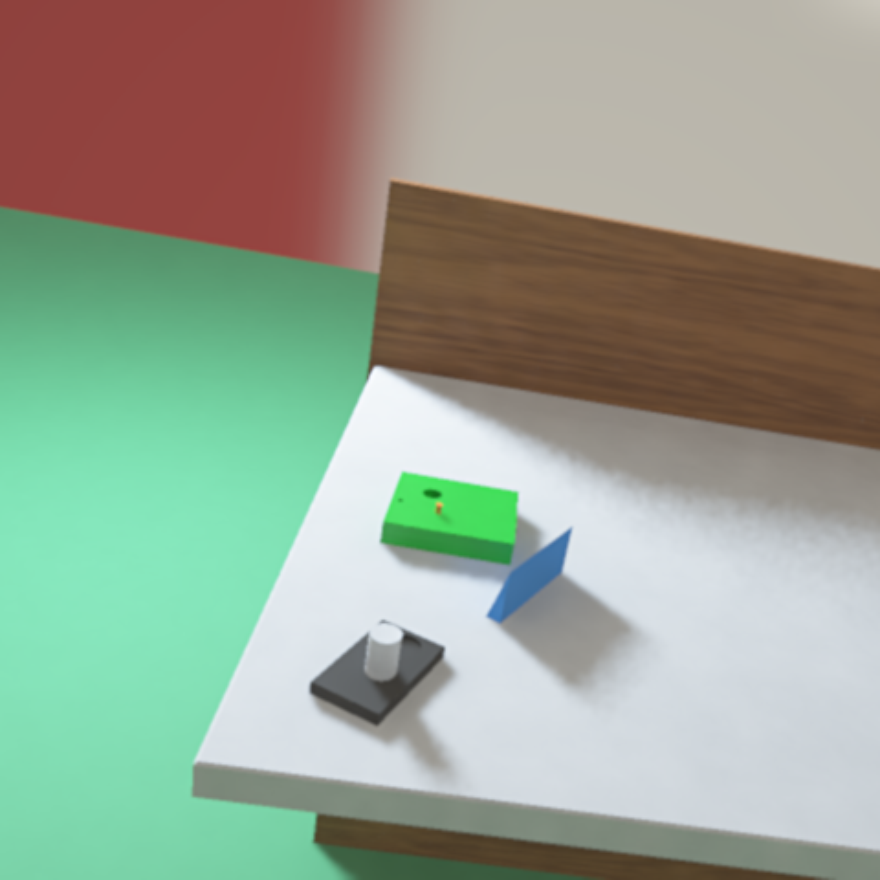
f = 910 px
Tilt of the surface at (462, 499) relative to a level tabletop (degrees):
0
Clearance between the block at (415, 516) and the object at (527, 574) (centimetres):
2.6
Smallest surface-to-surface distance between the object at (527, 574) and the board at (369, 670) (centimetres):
6.8
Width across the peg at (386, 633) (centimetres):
2.3
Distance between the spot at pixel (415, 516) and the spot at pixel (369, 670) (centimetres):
21.8
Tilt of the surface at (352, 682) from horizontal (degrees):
0
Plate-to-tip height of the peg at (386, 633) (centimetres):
3.2
